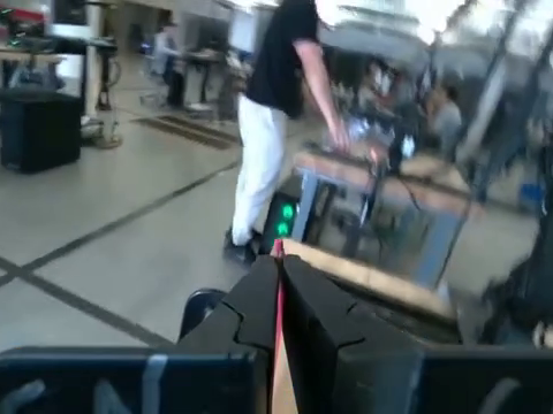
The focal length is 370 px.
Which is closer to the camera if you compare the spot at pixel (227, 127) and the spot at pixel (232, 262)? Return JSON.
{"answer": "spot at pixel (232, 262)"}

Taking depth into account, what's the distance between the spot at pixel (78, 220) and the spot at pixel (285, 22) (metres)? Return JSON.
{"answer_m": 1.72}

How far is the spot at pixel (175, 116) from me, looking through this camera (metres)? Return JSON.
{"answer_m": 5.21}

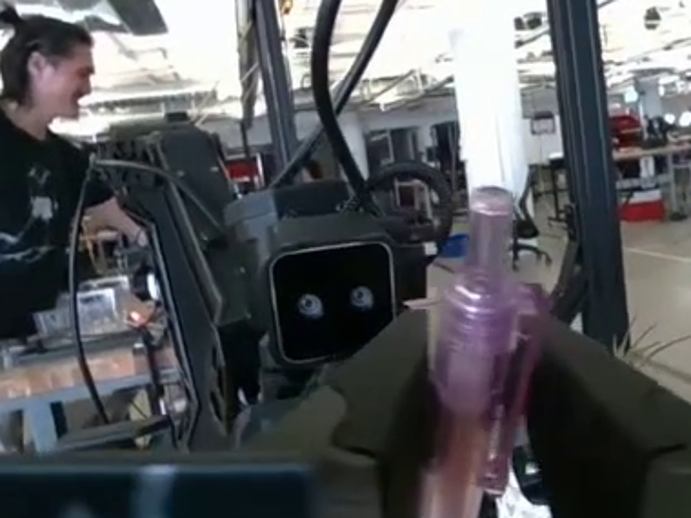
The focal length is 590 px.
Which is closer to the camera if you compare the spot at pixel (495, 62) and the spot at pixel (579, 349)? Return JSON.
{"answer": "spot at pixel (579, 349)"}

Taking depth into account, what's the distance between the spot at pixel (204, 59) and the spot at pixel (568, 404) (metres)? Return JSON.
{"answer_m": 5.47}

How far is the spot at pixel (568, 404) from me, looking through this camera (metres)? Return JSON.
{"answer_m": 0.07}

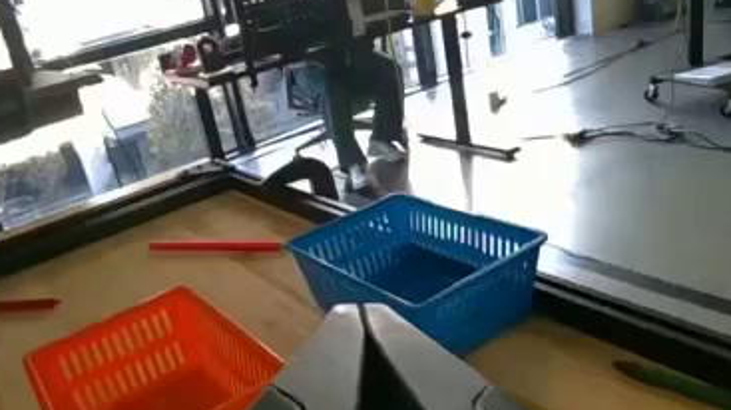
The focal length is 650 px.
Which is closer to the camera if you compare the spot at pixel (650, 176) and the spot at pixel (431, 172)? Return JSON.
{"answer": "spot at pixel (650, 176)"}

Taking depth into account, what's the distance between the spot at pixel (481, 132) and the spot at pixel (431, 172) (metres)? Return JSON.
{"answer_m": 0.55}

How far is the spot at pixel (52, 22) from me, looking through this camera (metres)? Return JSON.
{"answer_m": 3.21}

